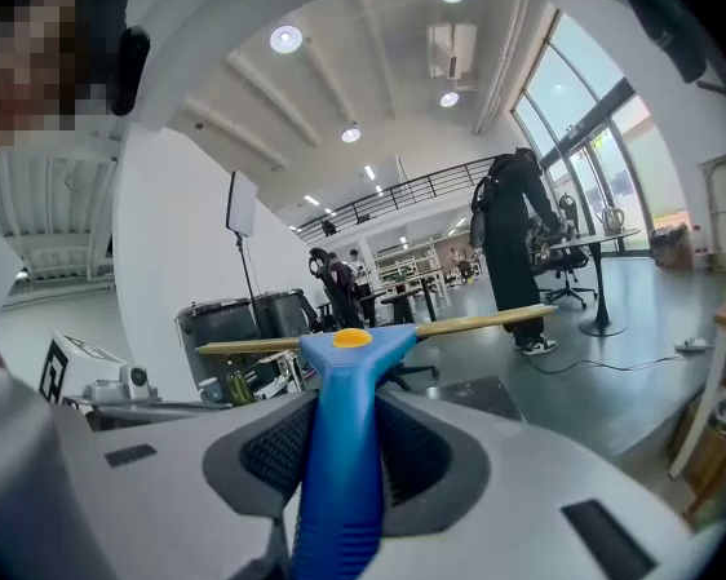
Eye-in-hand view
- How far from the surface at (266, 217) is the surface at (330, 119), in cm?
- ~423.9 cm.
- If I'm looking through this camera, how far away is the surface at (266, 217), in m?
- ~3.132 m.
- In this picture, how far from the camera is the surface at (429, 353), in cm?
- ~190.9 cm.
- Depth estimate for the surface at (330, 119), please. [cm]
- ~479.6 cm.
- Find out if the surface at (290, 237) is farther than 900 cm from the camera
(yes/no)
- No.
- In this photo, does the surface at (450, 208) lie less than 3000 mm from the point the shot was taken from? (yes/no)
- No.
